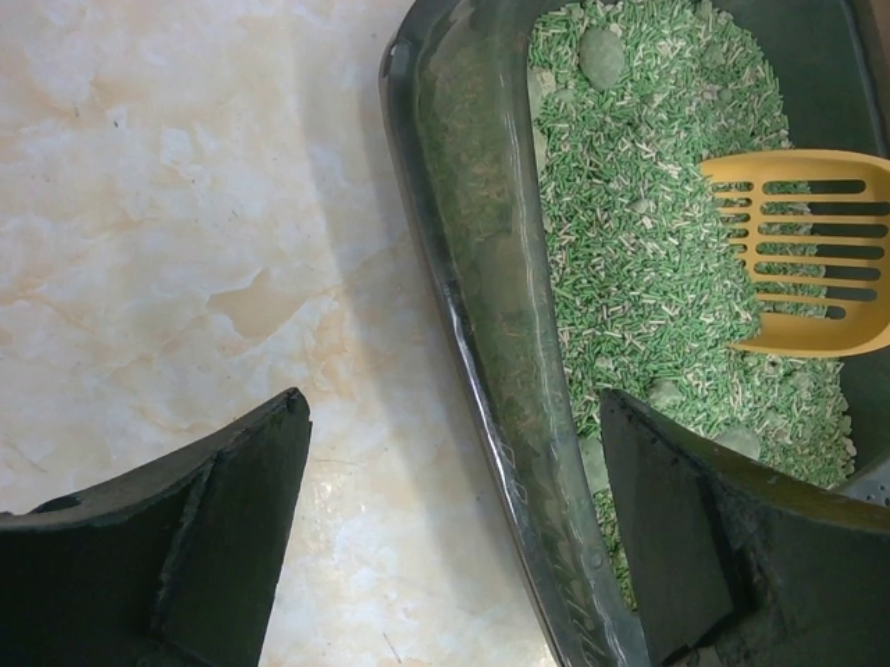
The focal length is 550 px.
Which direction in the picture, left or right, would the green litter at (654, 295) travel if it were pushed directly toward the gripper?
left
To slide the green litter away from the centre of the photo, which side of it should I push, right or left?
left
